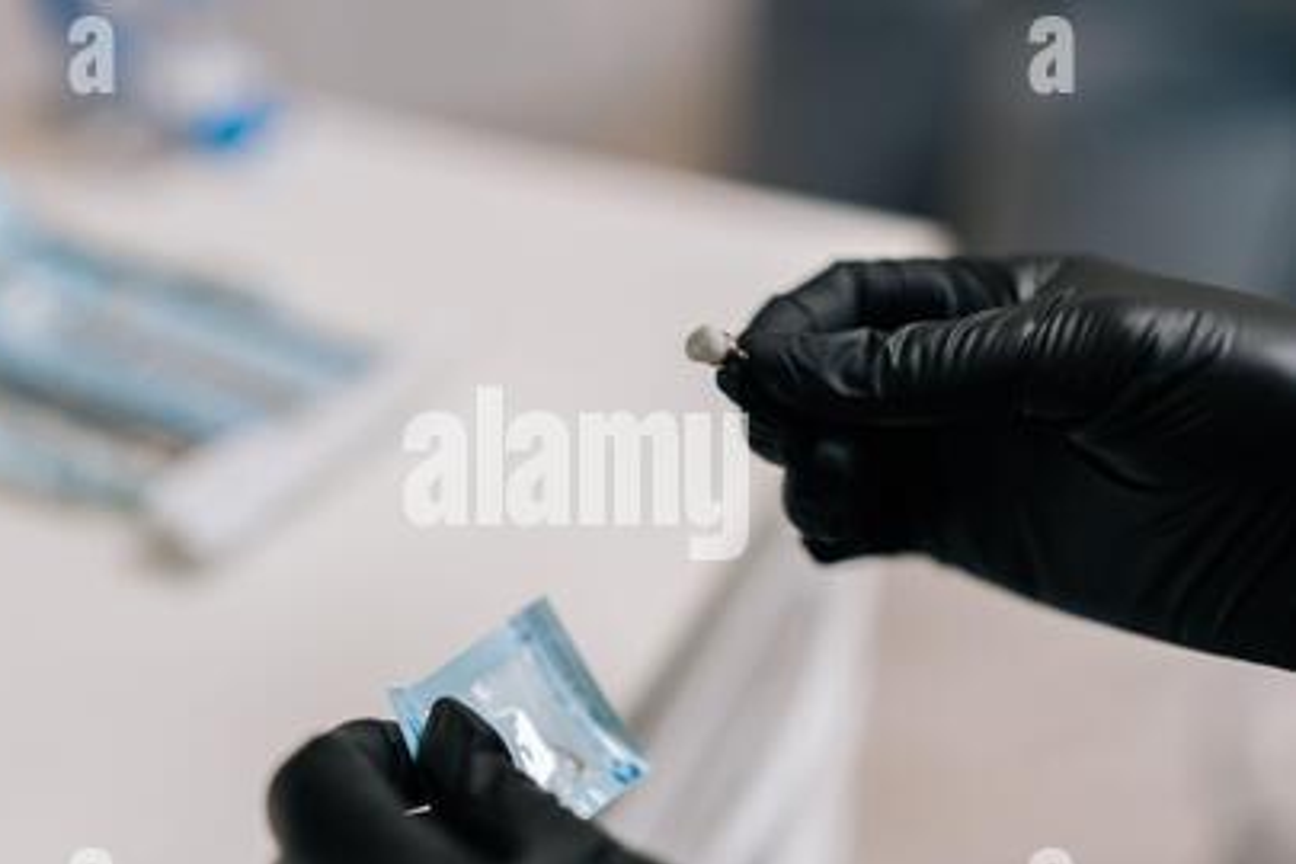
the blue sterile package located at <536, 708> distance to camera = 437 millimeters
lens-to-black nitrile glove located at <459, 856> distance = 398 millimeters
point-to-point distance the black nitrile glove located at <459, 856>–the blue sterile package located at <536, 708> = 49 millimeters
